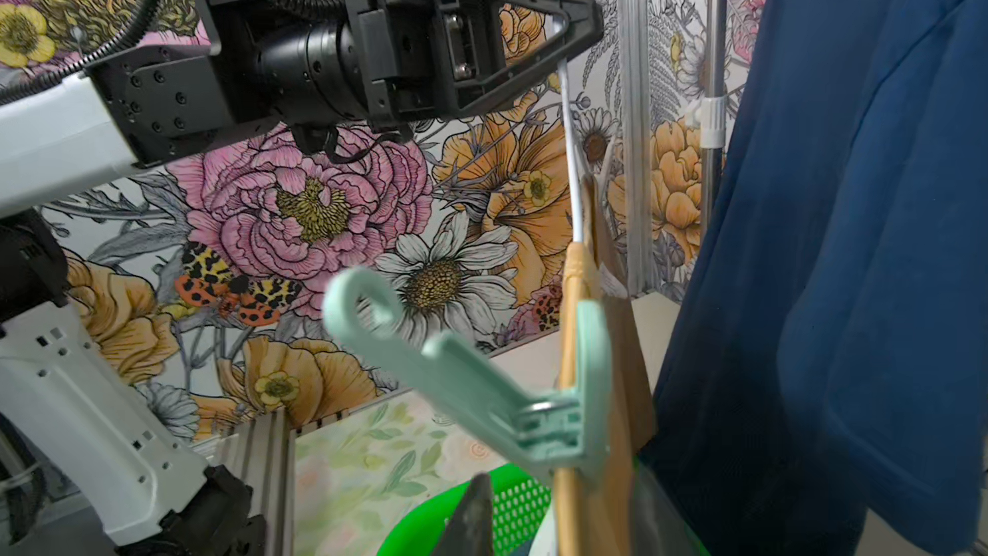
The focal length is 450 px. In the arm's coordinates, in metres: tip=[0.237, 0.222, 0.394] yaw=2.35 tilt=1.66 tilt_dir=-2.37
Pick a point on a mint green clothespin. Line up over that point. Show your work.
Mint green clothespin: at (548, 428)
Where the gripper would land: (564, 490)
Gap right in the image ≈ -0.002 m
Gap up in the image ≈ 0.002 m
Image right, in the arm's axes = (cos(yaw), sin(yaw)) = (cos(2.35), sin(2.35)) = (-0.703, 0.711)
Image up, in the arm's axes = (-sin(yaw), cos(yaw)) = (-0.711, -0.703)
Move = gap right × image right + gap up × image up = -0.002 × (-0.703, 0.711) + 0.002 × (-0.711, -0.703) = (0.000, -0.003) m
Goal = tip + move = (0.237, 0.222) + (0.000, -0.003) = (0.237, 0.219) m
Length of the move = √(0.000² + (-0.003)²) = 0.003 m
Already lined up (within 0.02 m)? 0.003 < 0.02, so yes
